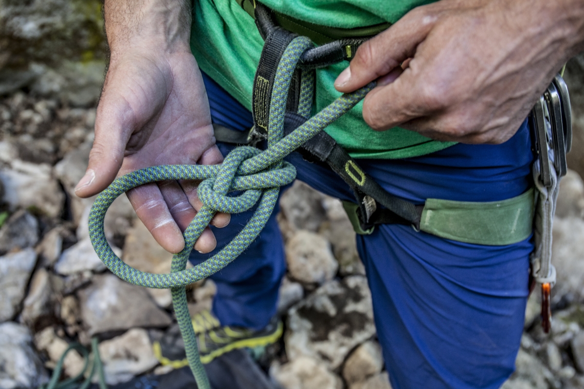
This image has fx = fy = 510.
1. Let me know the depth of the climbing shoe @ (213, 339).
0.821 m.
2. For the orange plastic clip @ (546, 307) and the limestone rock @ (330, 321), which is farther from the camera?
The limestone rock.
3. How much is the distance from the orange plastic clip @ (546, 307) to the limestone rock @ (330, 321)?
0.360 m.
